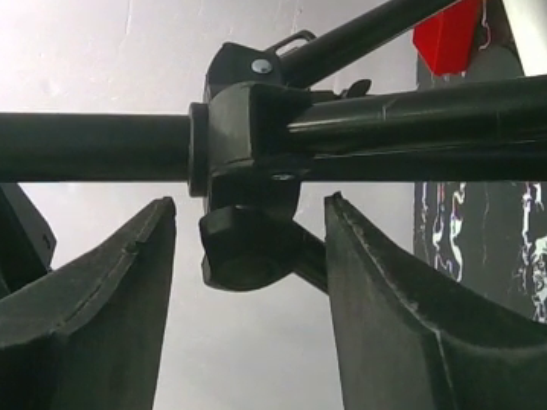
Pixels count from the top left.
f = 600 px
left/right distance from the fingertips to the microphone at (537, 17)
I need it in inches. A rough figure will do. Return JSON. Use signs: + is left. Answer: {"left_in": -8}
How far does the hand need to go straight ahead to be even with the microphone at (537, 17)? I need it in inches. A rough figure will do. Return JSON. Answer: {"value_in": 10}
